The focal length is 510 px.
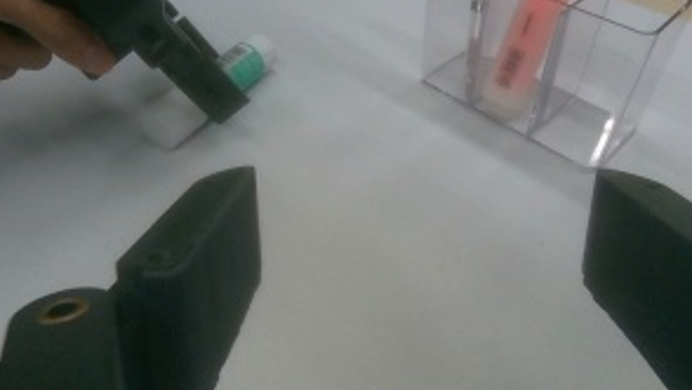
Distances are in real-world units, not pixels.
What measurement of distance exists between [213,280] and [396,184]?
0.665ft

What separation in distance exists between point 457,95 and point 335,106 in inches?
3.04

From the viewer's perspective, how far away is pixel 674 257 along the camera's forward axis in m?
0.07

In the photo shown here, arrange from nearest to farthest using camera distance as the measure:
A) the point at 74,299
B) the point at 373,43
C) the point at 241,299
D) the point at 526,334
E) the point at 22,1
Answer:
the point at 74,299 < the point at 241,299 < the point at 526,334 < the point at 22,1 < the point at 373,43

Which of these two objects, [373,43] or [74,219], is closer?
[74,219]

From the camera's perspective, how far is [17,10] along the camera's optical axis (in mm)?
236

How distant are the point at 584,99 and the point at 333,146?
0.450 feet

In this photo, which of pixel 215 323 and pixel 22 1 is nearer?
pixel 215 323

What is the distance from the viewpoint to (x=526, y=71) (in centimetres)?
26.6

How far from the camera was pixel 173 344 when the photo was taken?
69 mm

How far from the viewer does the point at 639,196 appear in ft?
0.27

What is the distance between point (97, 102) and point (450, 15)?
0.23 meters

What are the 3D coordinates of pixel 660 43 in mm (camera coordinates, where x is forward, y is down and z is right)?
(219, -69, 142)

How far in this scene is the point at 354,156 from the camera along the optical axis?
28.9cm

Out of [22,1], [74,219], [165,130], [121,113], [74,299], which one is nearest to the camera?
[74,299]

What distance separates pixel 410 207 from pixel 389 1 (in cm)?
22.4

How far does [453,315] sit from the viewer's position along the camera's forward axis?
0.22m

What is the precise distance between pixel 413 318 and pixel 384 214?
0.192ft

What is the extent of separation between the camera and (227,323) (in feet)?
0.27

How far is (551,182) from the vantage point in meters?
0.27

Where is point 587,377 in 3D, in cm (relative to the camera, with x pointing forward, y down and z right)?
(20.1, 7.2, 9.5)

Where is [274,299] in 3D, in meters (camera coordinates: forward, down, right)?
(0.230, 0.046, -0.031)

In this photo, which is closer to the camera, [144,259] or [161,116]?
[144,259]
